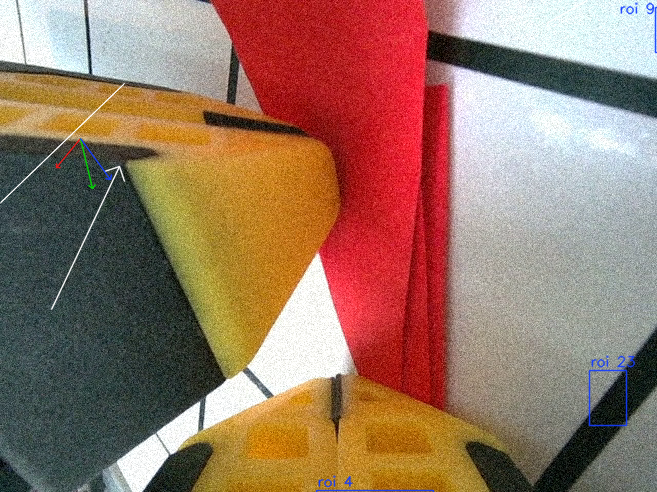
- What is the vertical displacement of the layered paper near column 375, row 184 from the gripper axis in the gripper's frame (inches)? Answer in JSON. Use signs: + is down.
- {"down_in": -1.9}
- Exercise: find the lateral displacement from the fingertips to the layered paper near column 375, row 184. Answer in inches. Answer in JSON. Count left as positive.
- {"left_in": -0.3}
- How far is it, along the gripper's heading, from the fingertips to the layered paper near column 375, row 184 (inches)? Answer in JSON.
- {"estimate_in": 0.2}
